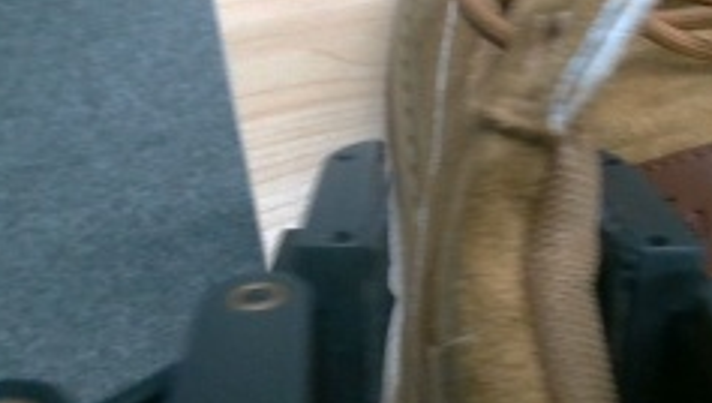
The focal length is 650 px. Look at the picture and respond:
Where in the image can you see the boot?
(695, 148)

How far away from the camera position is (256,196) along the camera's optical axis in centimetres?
22.3

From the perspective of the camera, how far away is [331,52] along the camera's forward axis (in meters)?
0.241

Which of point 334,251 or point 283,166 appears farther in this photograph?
point 283,166

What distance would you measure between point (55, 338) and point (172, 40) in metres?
0.432

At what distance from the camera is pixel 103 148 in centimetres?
91.2

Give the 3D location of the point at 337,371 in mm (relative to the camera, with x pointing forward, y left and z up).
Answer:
(83, 2, -22)

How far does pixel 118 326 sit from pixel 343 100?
2.255ft

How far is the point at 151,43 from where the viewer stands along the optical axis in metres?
0.969

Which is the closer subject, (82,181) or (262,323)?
(262,323)

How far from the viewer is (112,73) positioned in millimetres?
950

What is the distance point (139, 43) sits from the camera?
968 mm

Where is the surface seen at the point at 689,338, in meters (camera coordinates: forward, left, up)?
(0.071, -0.038, -0.016)

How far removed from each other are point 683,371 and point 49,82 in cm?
100.2

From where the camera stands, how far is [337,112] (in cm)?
23.3

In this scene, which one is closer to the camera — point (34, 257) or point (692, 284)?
point (692, 284)

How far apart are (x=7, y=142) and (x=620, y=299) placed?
974 mm

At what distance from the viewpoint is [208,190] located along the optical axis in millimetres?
892
